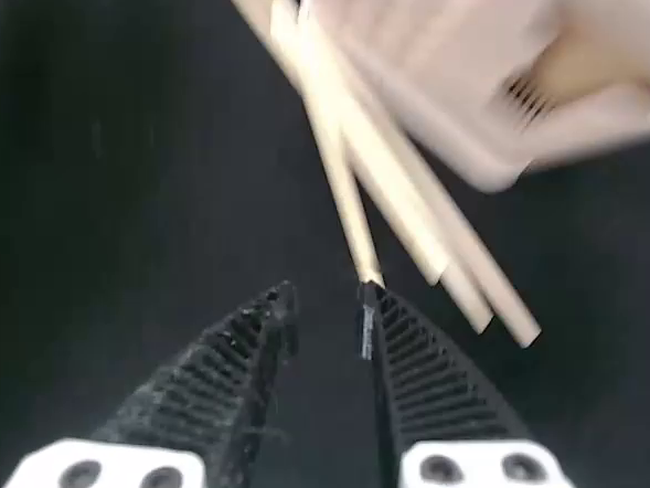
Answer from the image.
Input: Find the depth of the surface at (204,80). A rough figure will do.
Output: Around 235 millimetres.
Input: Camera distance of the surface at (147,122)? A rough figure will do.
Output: Around 231 millimetres.
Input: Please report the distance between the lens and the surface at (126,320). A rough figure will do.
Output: Around 228 millimetres.
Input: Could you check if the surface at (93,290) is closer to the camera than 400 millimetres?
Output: Yep.
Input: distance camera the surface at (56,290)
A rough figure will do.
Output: Around 224 millimetres.
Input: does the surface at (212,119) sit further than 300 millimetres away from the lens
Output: Nope.
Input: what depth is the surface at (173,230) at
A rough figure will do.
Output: Around 232 millimetres.
